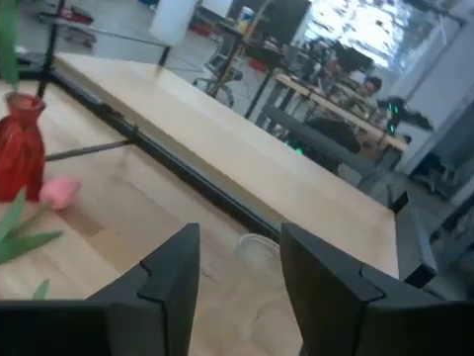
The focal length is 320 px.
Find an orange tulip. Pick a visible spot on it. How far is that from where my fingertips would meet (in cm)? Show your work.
Where the fingertips would meet: pixel (241, 234), depth: about 10.9 cm
Orange tulip: pixel (58, 192), depth: about 34.9 cm
Ahead = object depth - fingertip depth = 34.9 - 10.9 = 24.0 cm
Right of the fingertips: about -17.7 cm
Down from the fingertips: about -0.4 cm
Distance = sqrt(ahead^2 + right^2 + down^2) = sqrt(24.0^2 + (-17.7)^2 + (-0.4)^2) = 29.8 cm
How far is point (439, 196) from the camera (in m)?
3.408
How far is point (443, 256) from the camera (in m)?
2.818
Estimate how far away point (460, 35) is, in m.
2.871
